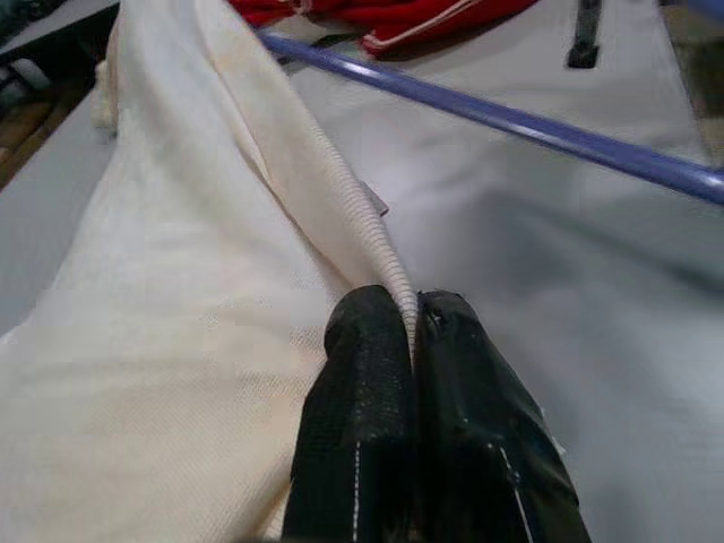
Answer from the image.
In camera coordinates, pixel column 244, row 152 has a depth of 139 millimeters.
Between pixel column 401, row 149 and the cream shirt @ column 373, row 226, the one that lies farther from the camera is pixel column 401, row 149.
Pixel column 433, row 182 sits 288 millimeters from the camera.
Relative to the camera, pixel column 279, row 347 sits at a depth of 109 millimeters.
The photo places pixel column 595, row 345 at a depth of 195 millimeters.
